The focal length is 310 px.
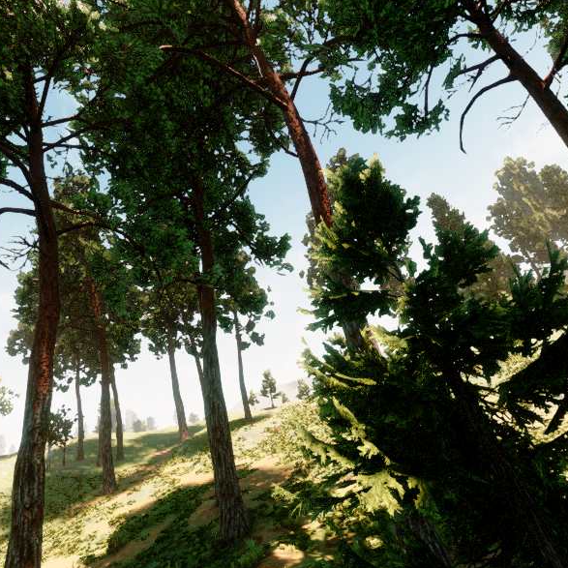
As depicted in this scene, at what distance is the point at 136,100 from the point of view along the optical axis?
9747 millimetres

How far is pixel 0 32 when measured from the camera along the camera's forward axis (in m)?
7.27

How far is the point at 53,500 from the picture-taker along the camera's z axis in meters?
25.2

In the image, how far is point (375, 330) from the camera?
2.32 meters

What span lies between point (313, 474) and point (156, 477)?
13.1 m

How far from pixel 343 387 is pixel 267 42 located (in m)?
10.1

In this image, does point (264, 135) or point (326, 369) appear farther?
point (264, 135)

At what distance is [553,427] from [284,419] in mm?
31167

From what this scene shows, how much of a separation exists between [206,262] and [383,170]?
1284cm

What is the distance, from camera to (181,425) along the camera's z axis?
39500mm

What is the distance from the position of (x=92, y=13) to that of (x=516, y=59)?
39.5ft

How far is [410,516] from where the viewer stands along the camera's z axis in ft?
21.6

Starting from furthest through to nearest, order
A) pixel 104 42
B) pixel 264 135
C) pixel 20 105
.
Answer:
pixel 264 135, pixel 20 105, pixel 104 42

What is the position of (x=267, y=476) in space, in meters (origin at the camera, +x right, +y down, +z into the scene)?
(-0.98, 11.28, 18.47)

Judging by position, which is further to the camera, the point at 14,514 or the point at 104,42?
the point at 104,42

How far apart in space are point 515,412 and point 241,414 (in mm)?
55299

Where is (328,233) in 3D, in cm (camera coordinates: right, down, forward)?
(43, -49, 297)

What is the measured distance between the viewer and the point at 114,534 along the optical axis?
15936 millimetres

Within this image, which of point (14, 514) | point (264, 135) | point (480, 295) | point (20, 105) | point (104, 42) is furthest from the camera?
point (480, 295)

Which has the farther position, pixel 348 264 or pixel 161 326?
pixel 161 326

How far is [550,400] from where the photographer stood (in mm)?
2184

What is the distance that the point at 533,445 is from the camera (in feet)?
7.59

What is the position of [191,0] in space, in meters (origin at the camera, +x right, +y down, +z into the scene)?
(-3.14, -9.60, 10.20)
